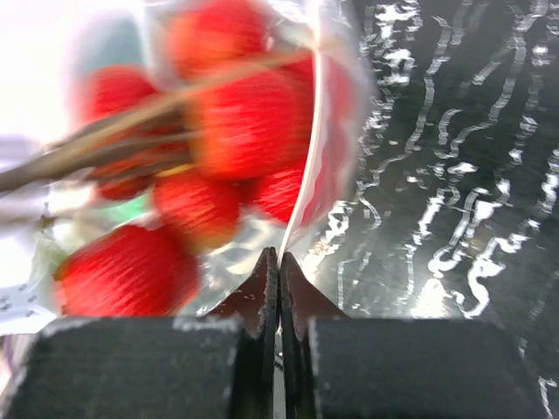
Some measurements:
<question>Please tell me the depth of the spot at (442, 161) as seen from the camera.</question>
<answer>That's 38 cm.</answer>
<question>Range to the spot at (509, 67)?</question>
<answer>35 cm from the camera.</answer>
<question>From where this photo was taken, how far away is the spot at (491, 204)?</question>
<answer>I'd say 35 cm.</answer>
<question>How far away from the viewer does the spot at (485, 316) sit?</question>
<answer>36 cm, roughly.</answer>
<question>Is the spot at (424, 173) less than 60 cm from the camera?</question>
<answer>yes</answer>
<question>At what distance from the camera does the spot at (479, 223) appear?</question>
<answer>Its depth is about 36 cm.</answer>
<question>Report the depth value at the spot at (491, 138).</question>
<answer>Approximately 36 cm.</answer>
